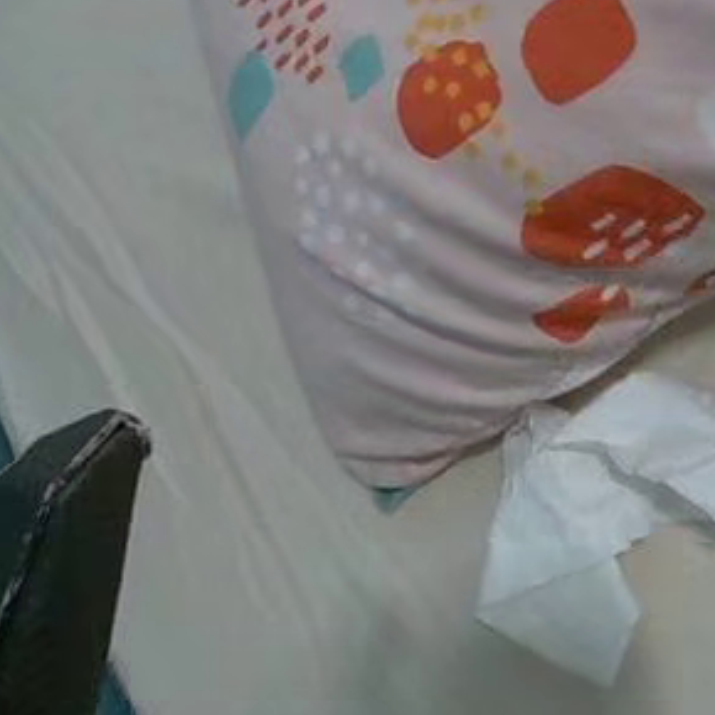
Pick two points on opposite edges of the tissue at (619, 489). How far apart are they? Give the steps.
Physical span ≈ 11.1 cm
Endpoints: (500, 631), (699, 396)
Apparent span = √((699 − 500)² + (631 − 396)²) = 308 px
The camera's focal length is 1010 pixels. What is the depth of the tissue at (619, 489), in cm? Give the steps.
Distance from the camera = focal length × physical span / apparent span = 1010 × 11.1 / 308 = 36.4 cm
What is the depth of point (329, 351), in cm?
37.5
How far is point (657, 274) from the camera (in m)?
0.280
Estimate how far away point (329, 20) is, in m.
0.309
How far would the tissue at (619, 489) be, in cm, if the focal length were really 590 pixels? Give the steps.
Distance from the camera = focal length × physical span / apparent span = 590 × 11.1 / 308 = 21.3 cm
